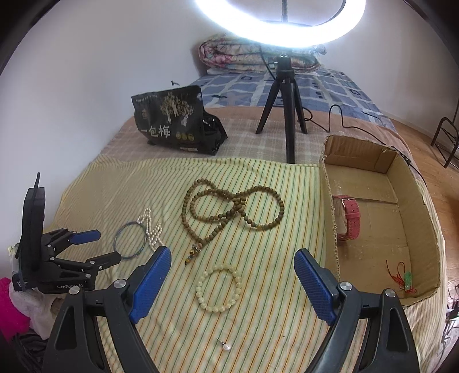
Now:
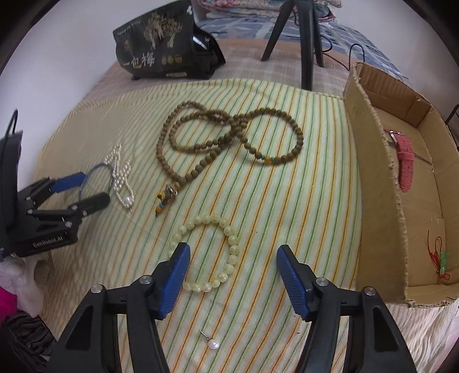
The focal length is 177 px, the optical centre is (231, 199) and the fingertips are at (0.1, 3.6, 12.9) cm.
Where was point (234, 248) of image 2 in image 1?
[239, 284]
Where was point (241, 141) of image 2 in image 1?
[241, 215]
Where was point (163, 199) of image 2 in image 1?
[191, 254]
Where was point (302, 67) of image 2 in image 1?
[286, 143]
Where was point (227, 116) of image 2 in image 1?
[231, 196]
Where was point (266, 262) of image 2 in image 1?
[259, 292]
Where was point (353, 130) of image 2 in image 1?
[323, 194]
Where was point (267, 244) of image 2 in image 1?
[259, 281]
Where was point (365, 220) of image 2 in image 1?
[327, 260]
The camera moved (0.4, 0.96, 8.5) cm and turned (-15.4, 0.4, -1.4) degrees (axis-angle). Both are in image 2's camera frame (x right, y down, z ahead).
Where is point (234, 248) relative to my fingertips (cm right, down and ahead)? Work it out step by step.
Match in image 1: (239, 284)
Lens distortion: too large to triangulate
Depth by eye: about 12.9 cm
Right of the camera: about 0.3 cm
Down from the camera: about 3.7 cm
Offset = (right, down, depth) - fingertips = (0.3, 3.7, 12.9) - (0.1, 3.6, 12.9) = (0.2, 0.1, 0.0) cm
Would closing now pinch that exact spot? yes
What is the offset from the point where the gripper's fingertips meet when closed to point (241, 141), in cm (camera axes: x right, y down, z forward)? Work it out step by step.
Match in image 1: (241, 215)
Lens distortion: too large to triangulate
Depth by eye: about 15.2 cm
Right of the camera = (x - centre x) * depth / focal length = (241 - 231) * 15.2 / 177 = 0.9 cm
Down from the camera = (y - centre y) * depth / focal length = (141 - 199) * 15.2 / 177 = -5.0 cm
Offset = (right, down, depth) - fingertips = (0.9, -5.0, 15.2) - (0.1, 3.6, 12.9) = (0.8, -8.6, 2.3) cm
Would closing now pinch that exact spot? no
